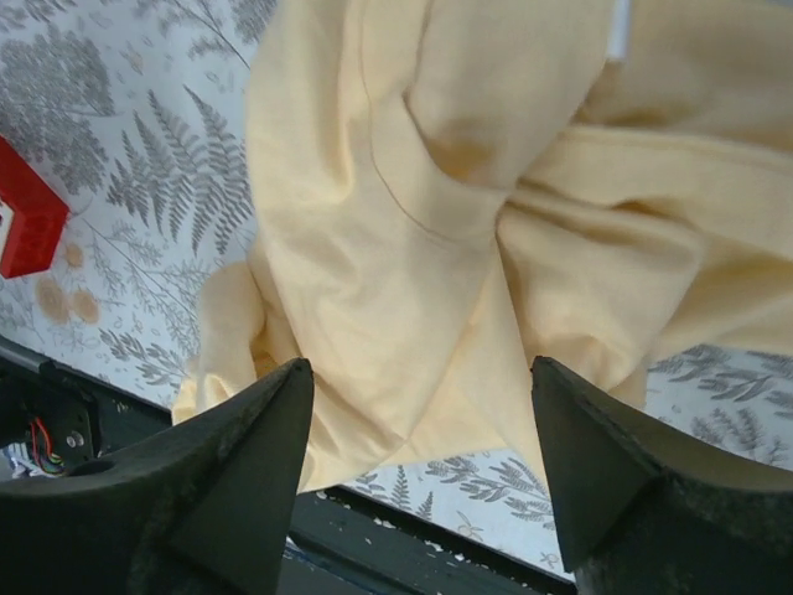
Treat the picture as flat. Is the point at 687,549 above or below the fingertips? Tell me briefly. The point at 687,549 appears below the fingertips in the picture.
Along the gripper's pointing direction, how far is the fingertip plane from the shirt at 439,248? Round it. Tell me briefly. The along-axis distance from the fingertips to the shirt at 439,248 works out to 3 inches.
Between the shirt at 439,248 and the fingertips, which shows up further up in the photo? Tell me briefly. The shirt at 439,248 is further up in the photo.
